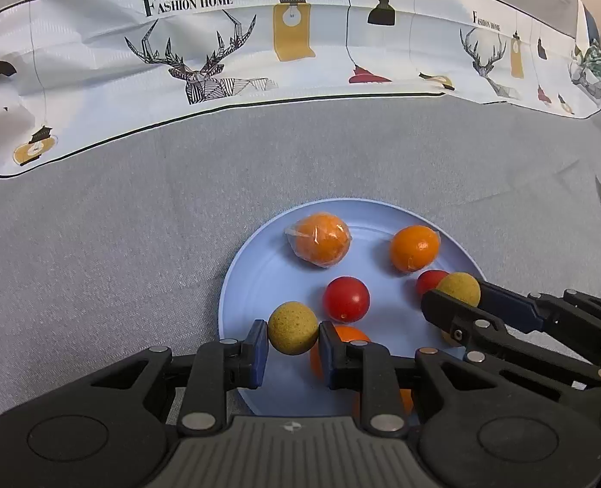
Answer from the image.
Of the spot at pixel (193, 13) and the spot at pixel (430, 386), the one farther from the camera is the spot at pixel (193, 13).
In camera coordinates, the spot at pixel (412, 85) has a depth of 44.8cm.
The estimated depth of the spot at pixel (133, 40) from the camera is 32.0cm.
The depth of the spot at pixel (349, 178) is 30.2cm.
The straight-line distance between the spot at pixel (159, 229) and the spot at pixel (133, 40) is 29.5cm.
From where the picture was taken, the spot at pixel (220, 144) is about 30.8cm away.
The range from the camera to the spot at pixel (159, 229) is 23.9cm.
